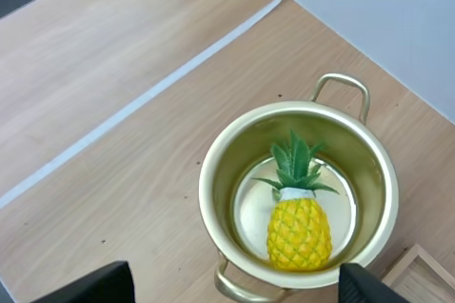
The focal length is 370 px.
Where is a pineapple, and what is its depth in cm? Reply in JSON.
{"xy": [299, 242], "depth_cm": 30.2}
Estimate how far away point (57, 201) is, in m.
0.371
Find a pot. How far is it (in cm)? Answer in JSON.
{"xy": [235, 203], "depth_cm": 36.5}
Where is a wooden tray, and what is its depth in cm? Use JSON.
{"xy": [415, 277], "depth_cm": 34.0}
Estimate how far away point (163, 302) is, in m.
0.336
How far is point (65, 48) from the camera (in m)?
0.444
